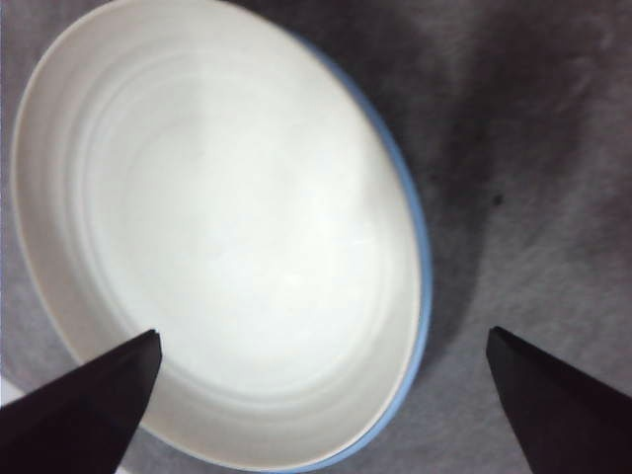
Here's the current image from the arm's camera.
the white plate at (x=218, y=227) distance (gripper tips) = 4.3 inches
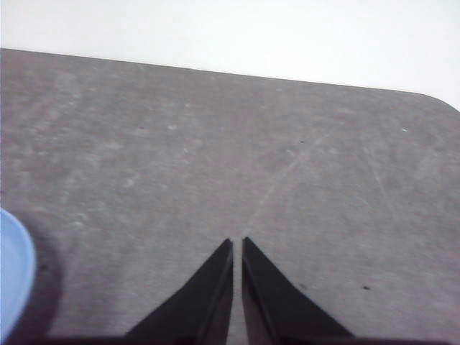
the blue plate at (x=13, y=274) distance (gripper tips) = 7.6 inches
